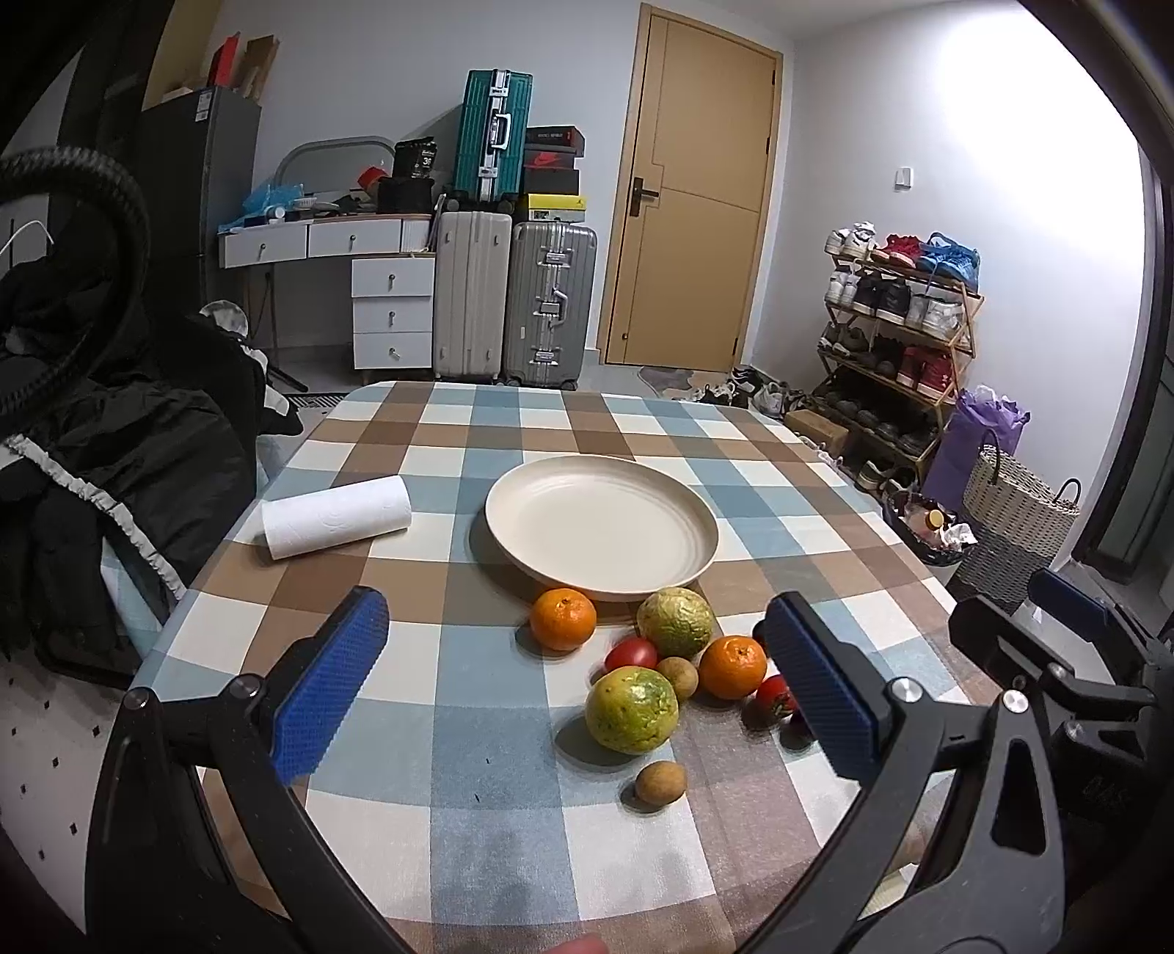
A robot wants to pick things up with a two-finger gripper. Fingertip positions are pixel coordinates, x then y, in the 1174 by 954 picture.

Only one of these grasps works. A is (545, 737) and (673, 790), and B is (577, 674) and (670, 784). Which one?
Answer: B

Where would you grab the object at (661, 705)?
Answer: [[568, 699], [689, 743]]

